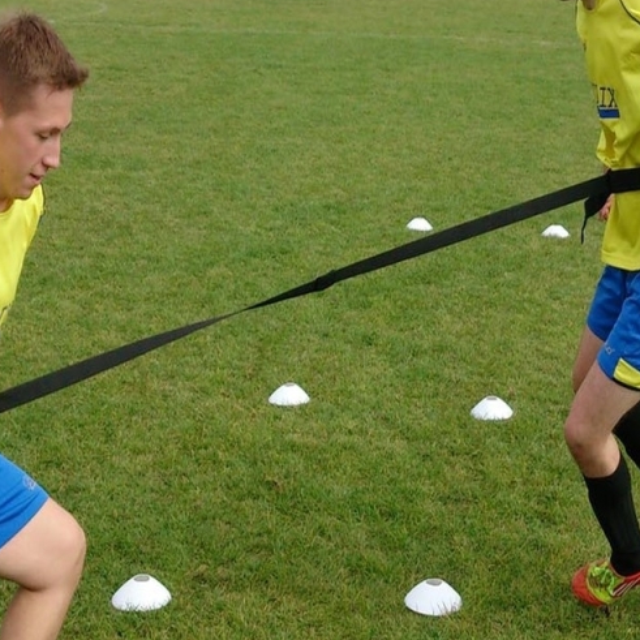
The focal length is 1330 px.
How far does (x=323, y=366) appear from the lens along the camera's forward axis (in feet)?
21.0

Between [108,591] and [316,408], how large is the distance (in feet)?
5.87

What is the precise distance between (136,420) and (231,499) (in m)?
0.90

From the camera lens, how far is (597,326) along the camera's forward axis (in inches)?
173

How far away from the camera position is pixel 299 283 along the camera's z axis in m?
7.69

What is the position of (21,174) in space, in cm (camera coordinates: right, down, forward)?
(-67, -33, 295)

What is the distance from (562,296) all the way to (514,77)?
8592mm

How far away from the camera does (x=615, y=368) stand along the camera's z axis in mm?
4102

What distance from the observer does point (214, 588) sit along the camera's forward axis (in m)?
4.39

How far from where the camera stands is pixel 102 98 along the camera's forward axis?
44.4ft

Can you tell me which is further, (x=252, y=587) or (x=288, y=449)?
(x=288, y=449)

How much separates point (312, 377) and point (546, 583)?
2071mm

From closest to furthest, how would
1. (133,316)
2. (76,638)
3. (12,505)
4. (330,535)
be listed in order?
(12,505)
(76,638)
(330,535)
(133,316)

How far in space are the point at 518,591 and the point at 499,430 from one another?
135cm

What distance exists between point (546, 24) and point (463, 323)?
1525 centimetres

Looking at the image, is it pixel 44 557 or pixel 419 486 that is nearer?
pixel 44 557

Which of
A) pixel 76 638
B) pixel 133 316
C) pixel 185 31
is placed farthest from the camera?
pixel 185 31

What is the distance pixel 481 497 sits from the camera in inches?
200

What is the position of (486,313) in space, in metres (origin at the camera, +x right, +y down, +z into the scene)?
(0.90, -0.03, 7.24)

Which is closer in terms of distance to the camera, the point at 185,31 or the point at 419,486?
the point at 419,486

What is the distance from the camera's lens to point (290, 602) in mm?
4308

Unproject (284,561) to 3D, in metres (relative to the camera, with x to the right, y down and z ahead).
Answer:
(-0.12, 0.83, 4.58)

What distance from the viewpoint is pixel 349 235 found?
8690 mm
